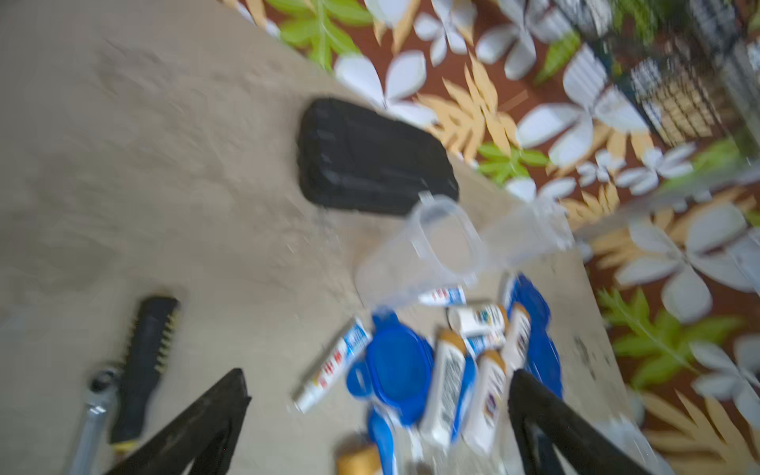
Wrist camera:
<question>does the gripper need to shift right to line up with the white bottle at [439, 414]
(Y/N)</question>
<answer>Y</answer>
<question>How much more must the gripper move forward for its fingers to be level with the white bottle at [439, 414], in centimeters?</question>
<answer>11.6</answer>
